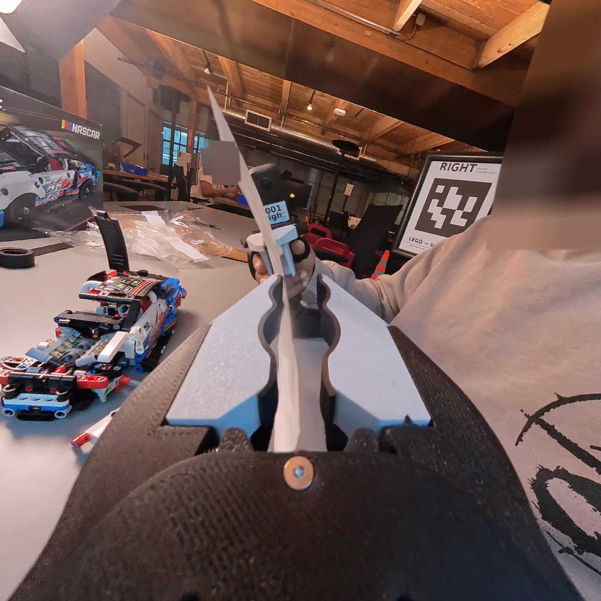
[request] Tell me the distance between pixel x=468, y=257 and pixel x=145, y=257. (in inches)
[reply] Approximately 25.8 inches.
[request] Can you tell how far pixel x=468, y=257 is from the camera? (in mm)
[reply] The camera is 365 millimeters from pixel x=468, y=257.
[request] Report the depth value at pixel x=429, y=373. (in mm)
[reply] It's about 76 millimeters away.
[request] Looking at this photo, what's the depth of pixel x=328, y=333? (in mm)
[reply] The depth is 104 millimeters.
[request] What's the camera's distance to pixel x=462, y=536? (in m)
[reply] Maybe 0.042 meters.
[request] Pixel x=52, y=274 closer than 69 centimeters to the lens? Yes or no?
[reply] Yes.
